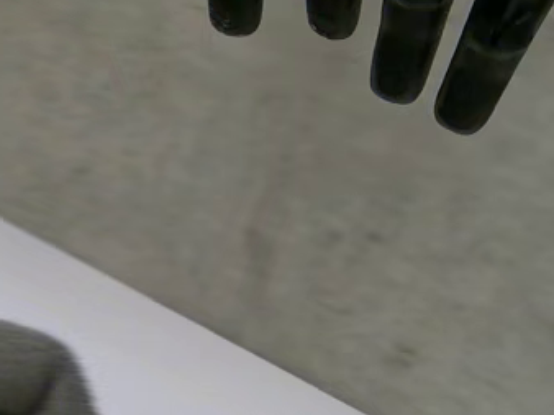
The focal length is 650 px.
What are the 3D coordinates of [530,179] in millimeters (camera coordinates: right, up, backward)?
(228, 24, -617)

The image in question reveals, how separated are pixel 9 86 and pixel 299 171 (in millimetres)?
389

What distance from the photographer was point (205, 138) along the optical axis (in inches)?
28.01

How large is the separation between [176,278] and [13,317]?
7.87 inches

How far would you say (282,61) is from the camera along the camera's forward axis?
0.686m

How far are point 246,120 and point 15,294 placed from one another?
0.980ft

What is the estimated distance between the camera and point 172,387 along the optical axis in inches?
22.04

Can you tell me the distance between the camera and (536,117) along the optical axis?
616 millimetres

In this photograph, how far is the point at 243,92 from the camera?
69.9 cm

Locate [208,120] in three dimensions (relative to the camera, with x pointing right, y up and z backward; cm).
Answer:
(-7.5, 9.3, -71.1)

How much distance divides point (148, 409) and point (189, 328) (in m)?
0.177

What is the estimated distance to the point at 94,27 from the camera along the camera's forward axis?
2.470 feet

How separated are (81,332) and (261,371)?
0.189 metres

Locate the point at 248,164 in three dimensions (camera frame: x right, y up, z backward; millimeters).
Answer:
(-32, 44, -697)

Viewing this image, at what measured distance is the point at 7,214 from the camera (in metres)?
0.791

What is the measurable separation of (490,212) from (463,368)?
151 millimetres

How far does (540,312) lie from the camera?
614mm

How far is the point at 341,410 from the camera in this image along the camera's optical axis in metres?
0.641
